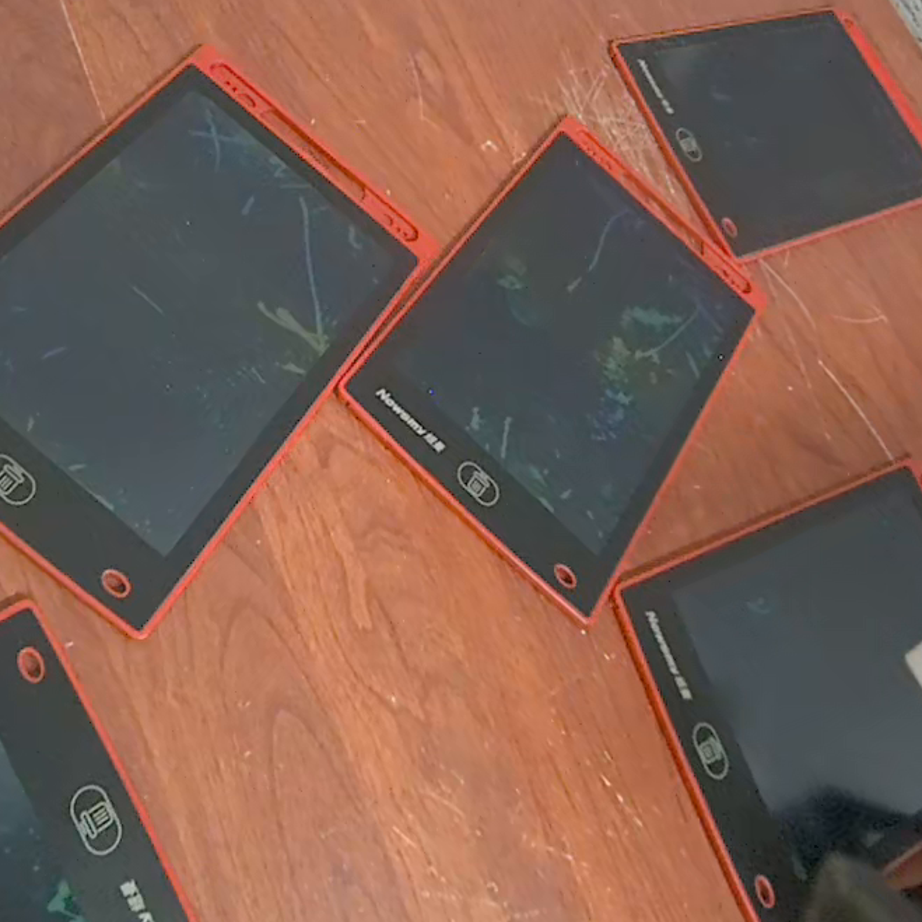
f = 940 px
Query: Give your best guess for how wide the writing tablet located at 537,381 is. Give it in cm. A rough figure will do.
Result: Roughly 14cm.
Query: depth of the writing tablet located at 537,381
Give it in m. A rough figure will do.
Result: Roughly 0.44m.
